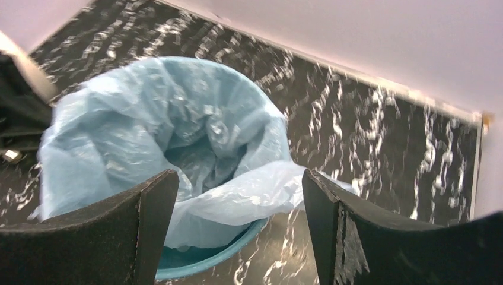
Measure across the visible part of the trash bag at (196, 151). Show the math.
True size ≈ 23.9 cm
Edges: (38, 154), (288, 150)
Size in pixels = sqrt((288 - 38)^2 + (154 - 150)^2) = 250 px
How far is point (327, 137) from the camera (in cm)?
59.8
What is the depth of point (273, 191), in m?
0.222
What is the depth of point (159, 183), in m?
0.121
